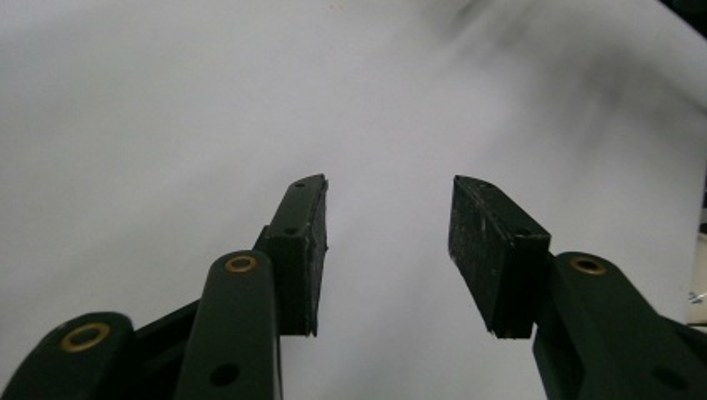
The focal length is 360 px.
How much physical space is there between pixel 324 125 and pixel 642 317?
155 millimetres

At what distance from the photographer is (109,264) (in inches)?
5.32

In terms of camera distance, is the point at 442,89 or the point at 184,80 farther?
the point at 442,89

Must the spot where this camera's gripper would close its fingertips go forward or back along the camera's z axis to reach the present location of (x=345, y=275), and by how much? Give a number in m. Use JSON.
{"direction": "forward", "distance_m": 0.049}

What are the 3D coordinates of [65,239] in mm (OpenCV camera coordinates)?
(-108, 15, 134)

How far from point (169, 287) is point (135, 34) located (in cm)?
12.7

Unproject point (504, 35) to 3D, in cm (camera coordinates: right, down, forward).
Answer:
(10.9, -11.9, 26.1)

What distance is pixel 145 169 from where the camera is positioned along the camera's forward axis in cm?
15.3

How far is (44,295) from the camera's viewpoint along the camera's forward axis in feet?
0.412

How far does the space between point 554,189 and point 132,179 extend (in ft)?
0.735

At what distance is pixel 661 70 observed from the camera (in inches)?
11.93

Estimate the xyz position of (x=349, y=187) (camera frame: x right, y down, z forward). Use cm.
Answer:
(-0.2, -0.6, 17.8)

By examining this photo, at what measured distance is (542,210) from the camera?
209mm

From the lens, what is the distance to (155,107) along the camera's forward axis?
0.165m

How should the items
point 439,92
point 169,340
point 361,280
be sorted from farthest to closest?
point 439,92 > point 361,280 > point 169,340

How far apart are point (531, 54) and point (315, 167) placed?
0.193 metres

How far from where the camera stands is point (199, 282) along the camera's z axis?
14.2 centimetres

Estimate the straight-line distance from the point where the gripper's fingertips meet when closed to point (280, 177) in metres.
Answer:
0.073

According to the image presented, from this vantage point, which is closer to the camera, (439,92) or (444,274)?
(444,274)

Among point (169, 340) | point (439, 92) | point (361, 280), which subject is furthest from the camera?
point (439, 92)

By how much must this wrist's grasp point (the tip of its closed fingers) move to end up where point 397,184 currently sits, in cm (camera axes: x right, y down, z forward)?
(1.3, -1.0, 7.5)

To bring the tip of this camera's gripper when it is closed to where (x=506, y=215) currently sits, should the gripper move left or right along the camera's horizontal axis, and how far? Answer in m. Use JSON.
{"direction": "right", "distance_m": 0.025}

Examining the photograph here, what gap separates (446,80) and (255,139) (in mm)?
125

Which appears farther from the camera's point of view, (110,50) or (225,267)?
(110,50)

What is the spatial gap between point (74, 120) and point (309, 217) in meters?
0.133

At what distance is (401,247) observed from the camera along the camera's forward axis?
0.173m

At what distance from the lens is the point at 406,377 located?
0.495 ft
